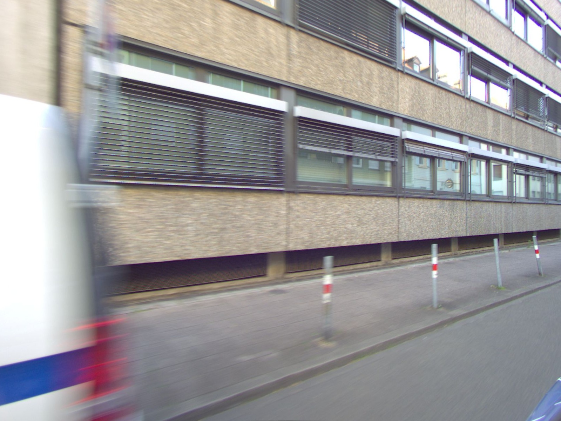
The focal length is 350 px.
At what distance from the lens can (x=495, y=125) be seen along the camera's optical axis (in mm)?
11614

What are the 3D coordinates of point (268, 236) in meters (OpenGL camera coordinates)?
(-0.22, -0.45, -6.27)

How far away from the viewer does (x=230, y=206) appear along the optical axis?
5.83m

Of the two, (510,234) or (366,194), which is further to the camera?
(510,234)

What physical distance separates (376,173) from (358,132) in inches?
51.9

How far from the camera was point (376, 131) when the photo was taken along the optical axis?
8005 millimetres

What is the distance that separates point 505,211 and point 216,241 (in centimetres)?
1104

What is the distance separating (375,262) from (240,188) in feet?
14.1

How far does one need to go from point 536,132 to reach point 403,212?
9.50 m

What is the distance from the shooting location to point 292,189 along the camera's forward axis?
257 inches

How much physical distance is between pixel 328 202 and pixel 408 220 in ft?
9.25

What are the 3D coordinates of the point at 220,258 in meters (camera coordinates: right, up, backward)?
(-1.07, -0.82, -6.19)

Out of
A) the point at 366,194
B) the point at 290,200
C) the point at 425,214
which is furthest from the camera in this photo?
the point at 425,214

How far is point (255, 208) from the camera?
6127mm

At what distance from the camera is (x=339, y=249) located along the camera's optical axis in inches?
309

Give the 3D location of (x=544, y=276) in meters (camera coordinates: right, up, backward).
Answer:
(5.91, -1.41, -7.65)

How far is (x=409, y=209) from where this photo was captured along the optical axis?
8.75 metres

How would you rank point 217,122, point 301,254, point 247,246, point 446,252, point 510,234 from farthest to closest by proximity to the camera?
point 510,234 > point 446,252 > point 301,254 > point 247,246 > point 217,122

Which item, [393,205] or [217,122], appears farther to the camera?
[393,205]

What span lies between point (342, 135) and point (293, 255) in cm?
261

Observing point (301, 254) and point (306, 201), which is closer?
point (306, 201)

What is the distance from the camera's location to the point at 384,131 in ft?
26.7

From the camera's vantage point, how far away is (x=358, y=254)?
27.0 ft
